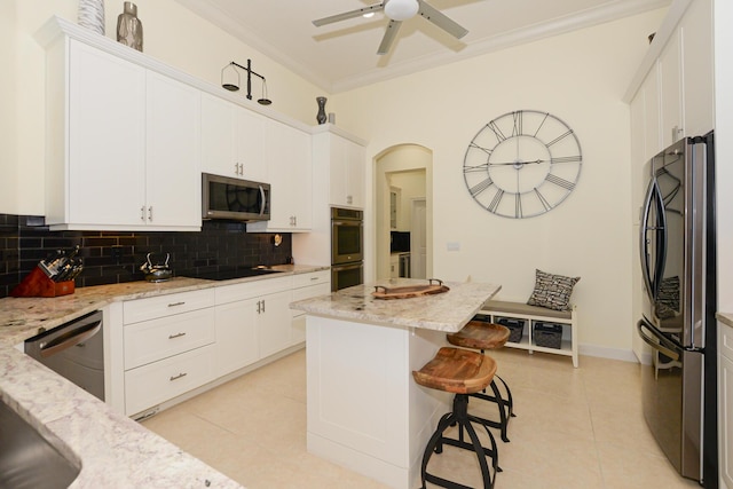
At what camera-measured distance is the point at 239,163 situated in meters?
3.24

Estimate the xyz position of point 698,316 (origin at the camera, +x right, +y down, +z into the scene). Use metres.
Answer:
(1.59, 0.35, 1.66)

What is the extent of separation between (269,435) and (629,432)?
2261 millimetres

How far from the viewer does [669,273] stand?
6.04ft

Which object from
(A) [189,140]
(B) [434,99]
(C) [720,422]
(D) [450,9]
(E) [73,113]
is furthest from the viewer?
(B) [434,99]

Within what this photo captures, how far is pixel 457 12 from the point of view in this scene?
3.38 metres

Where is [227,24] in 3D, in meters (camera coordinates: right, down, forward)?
(-1.37, -2.17, 3.43)

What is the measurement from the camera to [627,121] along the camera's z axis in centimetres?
332

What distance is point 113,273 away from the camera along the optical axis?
8.68ft

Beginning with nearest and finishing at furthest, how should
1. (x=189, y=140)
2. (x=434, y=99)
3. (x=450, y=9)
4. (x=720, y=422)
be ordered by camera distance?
1. (x=720, y=422)
2. (x=189, y=140)
3. (x=450, y=9)
4. (x=434, y=99)

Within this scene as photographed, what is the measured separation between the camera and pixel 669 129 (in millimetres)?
2299

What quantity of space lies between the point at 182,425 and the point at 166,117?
86.8 inches

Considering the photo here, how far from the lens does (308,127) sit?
408cm

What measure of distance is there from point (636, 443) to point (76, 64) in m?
4.08

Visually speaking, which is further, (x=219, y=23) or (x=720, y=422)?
(x=219, y=23)

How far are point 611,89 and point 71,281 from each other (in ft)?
15.5

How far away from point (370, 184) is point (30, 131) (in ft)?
11.0

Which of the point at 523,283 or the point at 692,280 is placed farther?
the point at 523,283

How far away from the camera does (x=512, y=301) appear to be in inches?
148

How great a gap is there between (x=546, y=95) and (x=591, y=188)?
1082 millimetres

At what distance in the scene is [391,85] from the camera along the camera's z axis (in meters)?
4.58

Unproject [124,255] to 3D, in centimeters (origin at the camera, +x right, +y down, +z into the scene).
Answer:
(-189, 9, 271)

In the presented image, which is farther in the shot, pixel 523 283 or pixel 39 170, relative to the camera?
pixel 523 283
